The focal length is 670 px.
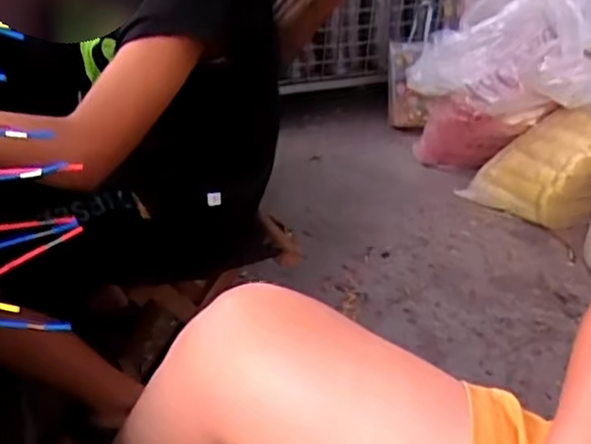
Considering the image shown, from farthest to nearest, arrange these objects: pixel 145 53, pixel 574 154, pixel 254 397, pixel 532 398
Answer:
pixel 574 154 > pixel 532 398 > pixel 145 53 > pixel 254 397

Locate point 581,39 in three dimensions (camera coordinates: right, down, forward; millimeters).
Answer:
(596, -379, 1386)

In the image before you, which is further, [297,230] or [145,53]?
[297,230]

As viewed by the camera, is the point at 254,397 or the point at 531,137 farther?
the point at 531,137

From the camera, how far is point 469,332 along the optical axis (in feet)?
4.140

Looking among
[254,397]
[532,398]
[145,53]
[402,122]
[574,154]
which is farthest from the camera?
[402,122]

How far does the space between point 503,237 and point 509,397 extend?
1106mm

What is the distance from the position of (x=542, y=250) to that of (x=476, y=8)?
1.913 feet

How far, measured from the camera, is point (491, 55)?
1482 mm

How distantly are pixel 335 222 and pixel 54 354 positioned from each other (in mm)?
794

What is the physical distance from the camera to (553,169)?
1458mm

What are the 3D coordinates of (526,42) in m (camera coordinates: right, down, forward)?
(0.503, -0.390, 1.452)

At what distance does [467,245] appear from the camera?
1464mm

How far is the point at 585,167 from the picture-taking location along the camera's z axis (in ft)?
4.687

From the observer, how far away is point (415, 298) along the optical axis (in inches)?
52.35

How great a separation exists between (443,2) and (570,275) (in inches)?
33.40

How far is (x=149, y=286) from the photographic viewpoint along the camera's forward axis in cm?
88.7

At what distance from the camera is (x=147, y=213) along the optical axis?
849 mm

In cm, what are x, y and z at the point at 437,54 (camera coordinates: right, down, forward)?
(32.5, -38.2, 152.8)

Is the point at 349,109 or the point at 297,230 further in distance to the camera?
the point at 349,109

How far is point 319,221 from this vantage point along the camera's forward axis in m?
1.522

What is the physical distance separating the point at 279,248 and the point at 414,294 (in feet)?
1.585

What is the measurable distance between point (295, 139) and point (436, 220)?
45.8cm
